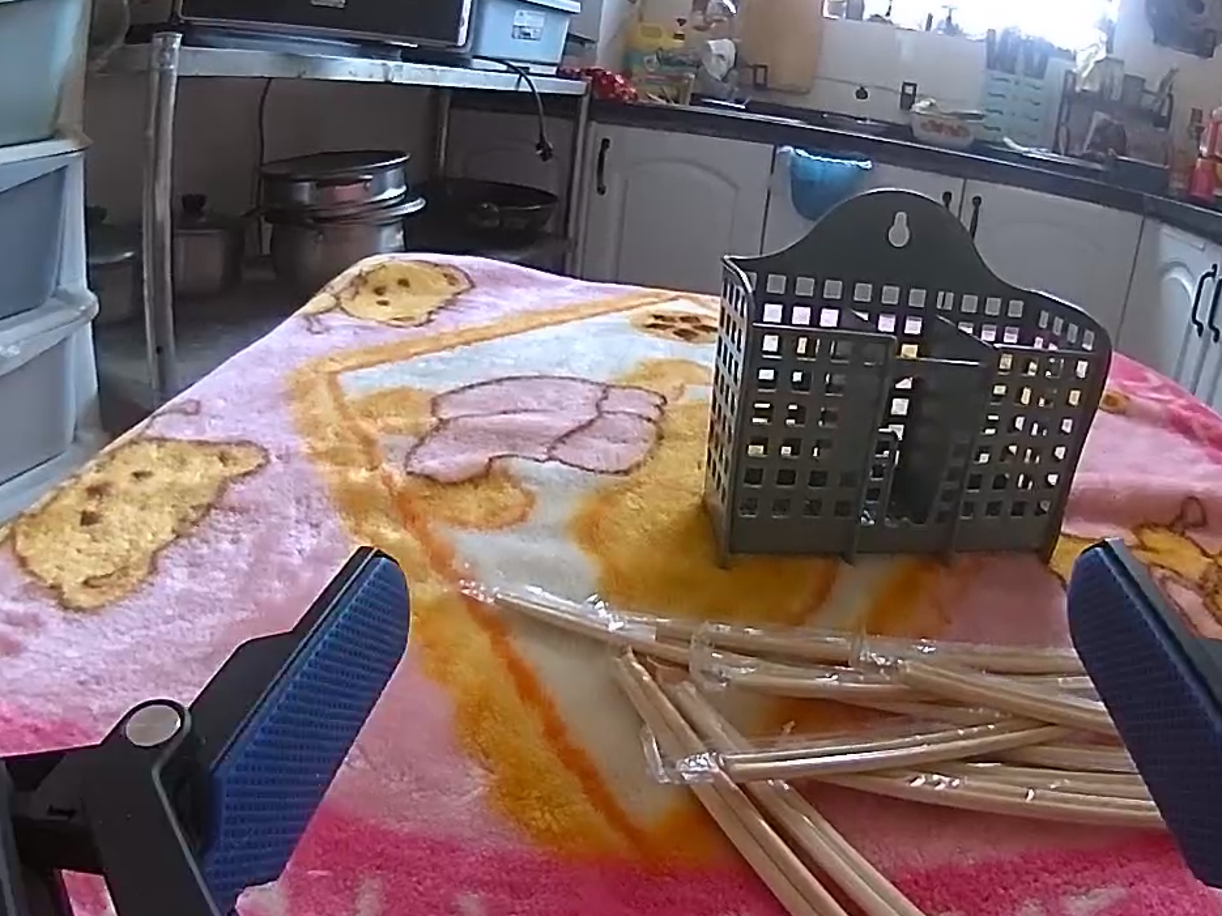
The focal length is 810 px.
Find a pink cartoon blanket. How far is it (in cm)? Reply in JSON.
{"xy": [498, 885], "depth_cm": 17.0}
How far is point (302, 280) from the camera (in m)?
1.030
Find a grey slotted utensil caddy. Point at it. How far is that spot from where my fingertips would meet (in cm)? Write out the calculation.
Where the fingertips would meet: at (723, 552), depth: about 13.1 cm
Grey slotted utensil caddy: at (897, 401), depth: about 35.1 cm
Forward = object depth - fingertip depth = 35.1 - 13.1 = 22.0 cm
Right of the fingertips: about 7.6 cm
Down from the fingertips: about -0.9 cm
Distance = sqrt(forward^2 + right^2 + down^2) = sqrt(22.0^2 + 7.6^2 + (-0.9)^2) = 23.3 cm
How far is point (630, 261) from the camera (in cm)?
183.1
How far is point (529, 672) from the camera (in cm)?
25.7
